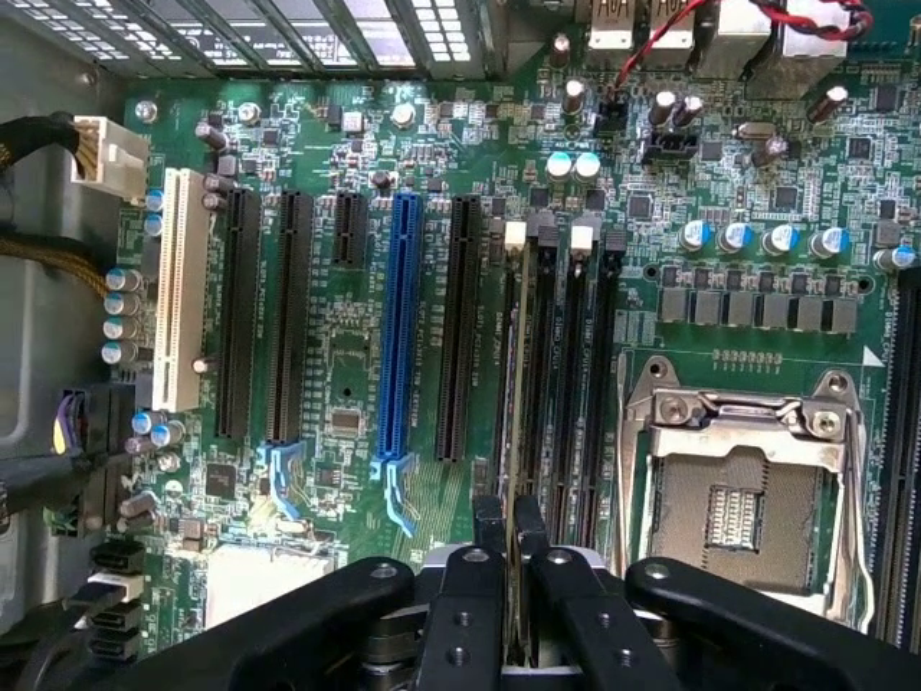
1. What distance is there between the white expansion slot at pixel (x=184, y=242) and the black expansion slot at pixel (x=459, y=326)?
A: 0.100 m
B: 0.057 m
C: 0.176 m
A: 0.100 m
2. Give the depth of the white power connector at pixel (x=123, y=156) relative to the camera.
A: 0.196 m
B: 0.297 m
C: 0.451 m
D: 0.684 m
A: 0.196 m
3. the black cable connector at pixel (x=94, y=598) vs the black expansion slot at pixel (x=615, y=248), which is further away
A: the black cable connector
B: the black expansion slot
A: the black cable connector
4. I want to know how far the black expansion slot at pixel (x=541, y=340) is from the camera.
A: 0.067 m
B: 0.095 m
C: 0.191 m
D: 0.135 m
C: 0.191 m
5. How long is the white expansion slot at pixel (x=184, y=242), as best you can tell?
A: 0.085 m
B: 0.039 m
A: 0.085 m
